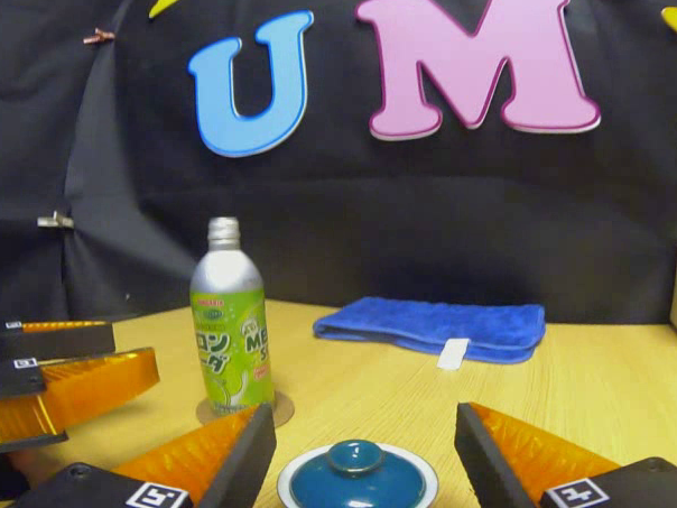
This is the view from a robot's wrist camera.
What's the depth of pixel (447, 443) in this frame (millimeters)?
It's roughly 246 millimeters from the lens.
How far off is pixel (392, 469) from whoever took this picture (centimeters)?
About 14.3 centimeters from the camera.
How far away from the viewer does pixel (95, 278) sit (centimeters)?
92.2 centimeters from the camera.
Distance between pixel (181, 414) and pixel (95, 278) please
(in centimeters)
Just about 85.6 centimeters.
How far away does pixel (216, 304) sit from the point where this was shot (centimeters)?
Approximately 27.1 centimeters.
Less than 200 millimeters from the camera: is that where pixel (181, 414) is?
no
